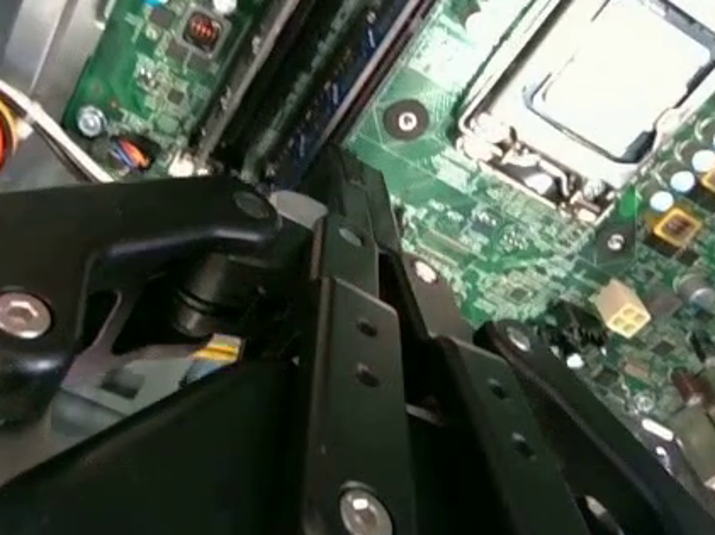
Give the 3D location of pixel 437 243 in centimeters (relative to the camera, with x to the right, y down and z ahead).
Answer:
(2.4, -0.7, 20.6)

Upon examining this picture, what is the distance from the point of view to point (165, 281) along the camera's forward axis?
110mm

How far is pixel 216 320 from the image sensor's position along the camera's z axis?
0.113 m

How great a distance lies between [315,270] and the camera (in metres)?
0.107

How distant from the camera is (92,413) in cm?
25.0

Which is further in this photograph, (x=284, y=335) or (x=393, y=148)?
(x=393, y=148)

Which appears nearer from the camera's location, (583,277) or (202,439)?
(202,439)

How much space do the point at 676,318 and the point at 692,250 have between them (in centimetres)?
2.6

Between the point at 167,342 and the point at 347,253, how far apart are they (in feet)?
0.111

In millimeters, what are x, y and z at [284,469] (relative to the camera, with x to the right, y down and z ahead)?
(-8, 22, 72)

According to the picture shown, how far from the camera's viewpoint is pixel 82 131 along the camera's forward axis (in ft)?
0.579

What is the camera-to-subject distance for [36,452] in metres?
0.070

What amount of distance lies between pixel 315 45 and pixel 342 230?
2.41 inches

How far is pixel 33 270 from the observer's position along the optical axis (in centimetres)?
7.6

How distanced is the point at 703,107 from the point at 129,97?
0.498ft

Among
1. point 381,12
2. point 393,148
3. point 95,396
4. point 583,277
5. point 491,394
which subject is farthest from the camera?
point 95,396

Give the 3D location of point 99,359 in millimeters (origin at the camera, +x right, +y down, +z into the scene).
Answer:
(-39, 14, 98)

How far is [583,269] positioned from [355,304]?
5.30 inches

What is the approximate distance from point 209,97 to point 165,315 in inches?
3.22

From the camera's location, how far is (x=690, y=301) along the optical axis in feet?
0.702

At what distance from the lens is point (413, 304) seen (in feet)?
0.395

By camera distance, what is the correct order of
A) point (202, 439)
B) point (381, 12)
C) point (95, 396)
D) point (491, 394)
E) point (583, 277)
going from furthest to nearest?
point (95, 396), point (583, 277), point (381, 12), point (491, 394), point (202, 439)

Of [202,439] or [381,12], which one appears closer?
[202,439]
